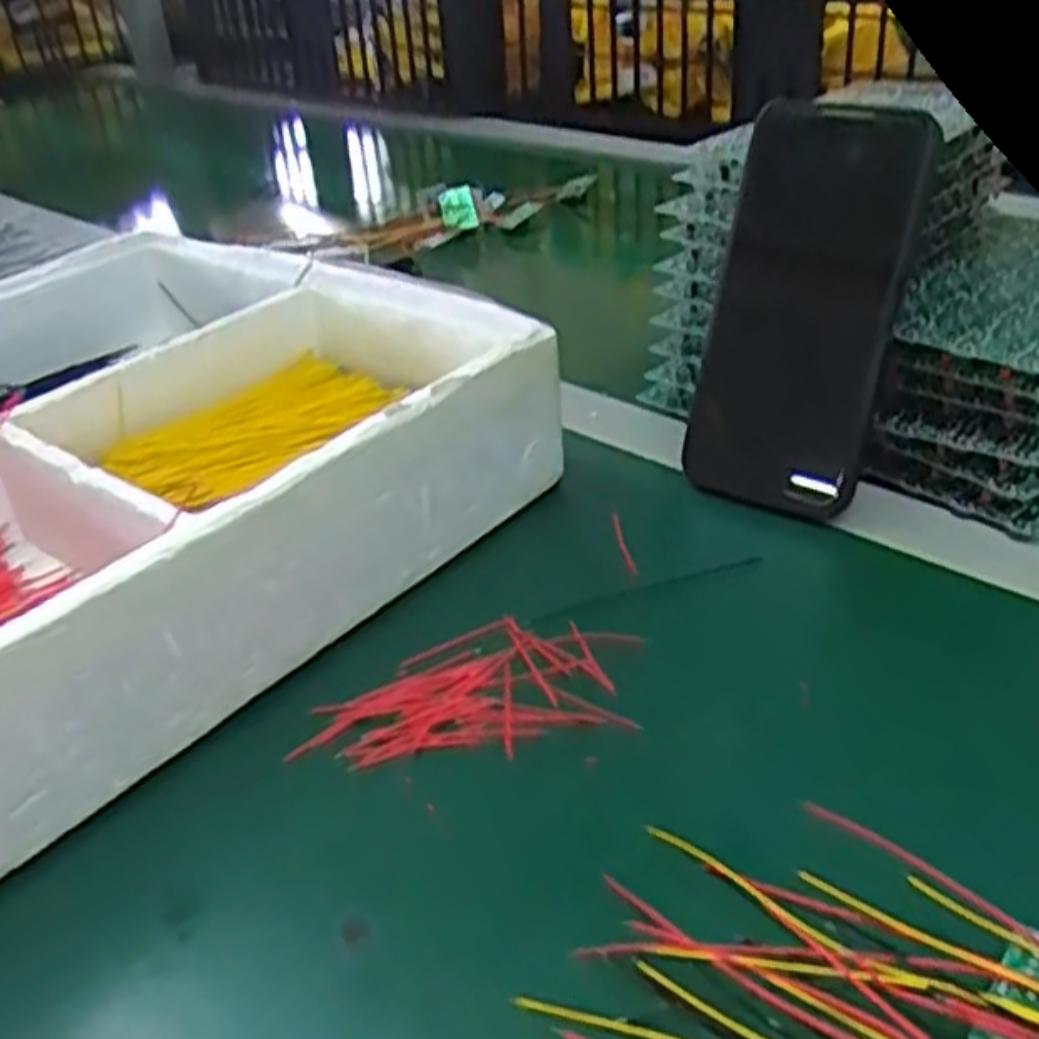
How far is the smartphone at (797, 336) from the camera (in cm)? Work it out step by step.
Opposite edges: (855, 111), (754, 505)
Actual size parallel to the image plane: about 17.1 cm
Size in the image = sqrt((855 - 754)^2 + (505 - 111)^2) = 407 px
Focal length: about 1100 px
Depth = focal length * actual size / size in the image = 1100 * 17.1 / 407 = 46.2 cm
